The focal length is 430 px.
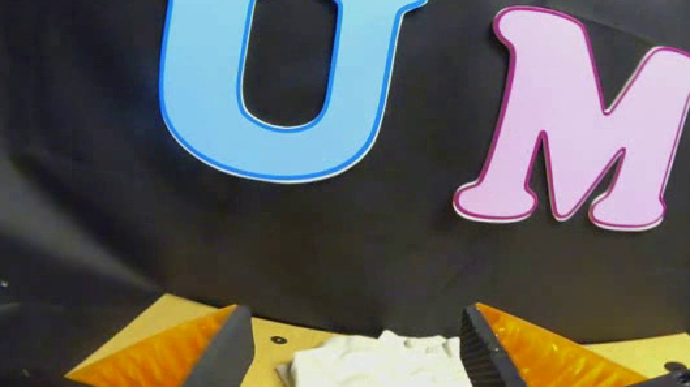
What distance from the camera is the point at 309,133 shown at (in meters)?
0.480

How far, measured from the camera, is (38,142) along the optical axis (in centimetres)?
52.3

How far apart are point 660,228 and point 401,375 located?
1.542 feet

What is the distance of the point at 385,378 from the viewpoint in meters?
0.589

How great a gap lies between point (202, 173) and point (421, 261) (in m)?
0.322

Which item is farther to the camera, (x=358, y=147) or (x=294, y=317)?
(x=294, y=317)

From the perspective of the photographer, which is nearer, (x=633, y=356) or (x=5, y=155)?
(x=5, y=155)

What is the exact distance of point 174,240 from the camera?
59.1 cm

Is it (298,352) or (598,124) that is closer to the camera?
(598,124)

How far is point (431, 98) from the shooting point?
0.454 meters

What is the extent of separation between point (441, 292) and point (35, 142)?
2.215ft

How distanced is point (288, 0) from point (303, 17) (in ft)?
0.093

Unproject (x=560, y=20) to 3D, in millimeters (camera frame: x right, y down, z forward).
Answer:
(252, -220, 398)

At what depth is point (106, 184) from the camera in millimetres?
548

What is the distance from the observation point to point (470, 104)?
1.486ft

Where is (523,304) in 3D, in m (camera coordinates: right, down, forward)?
(0.274, 0.206, 0.595)

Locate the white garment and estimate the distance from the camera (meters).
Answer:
[384,382], 0.579 meters

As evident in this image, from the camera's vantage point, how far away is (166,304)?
67.5cm
